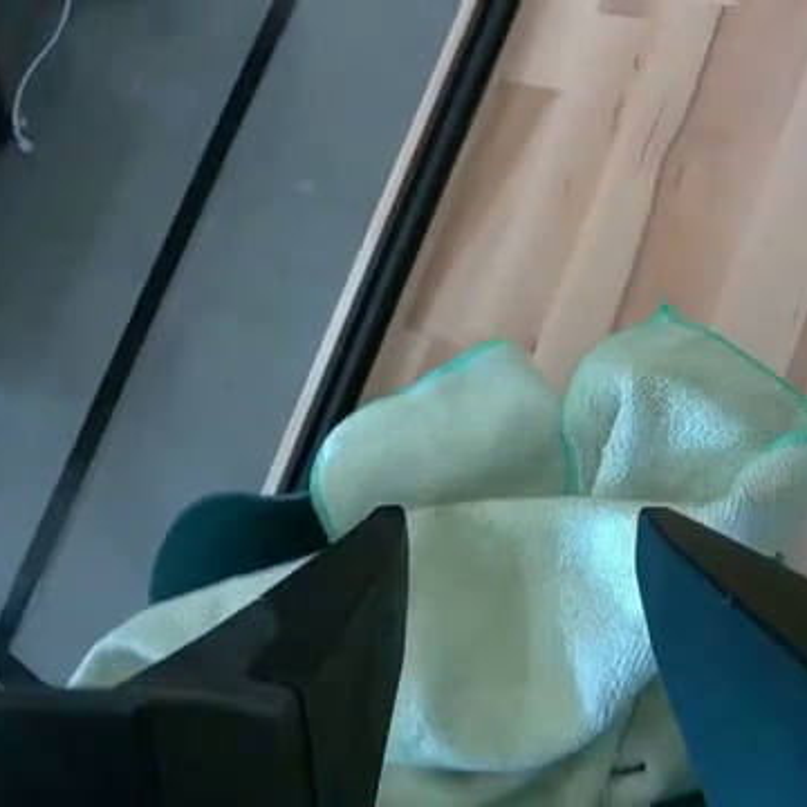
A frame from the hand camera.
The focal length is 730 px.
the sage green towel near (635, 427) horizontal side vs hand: Right
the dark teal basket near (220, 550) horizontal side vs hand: Left
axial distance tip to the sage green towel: 160 mm
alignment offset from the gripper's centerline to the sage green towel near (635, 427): Right 56 mm; down 44 mm
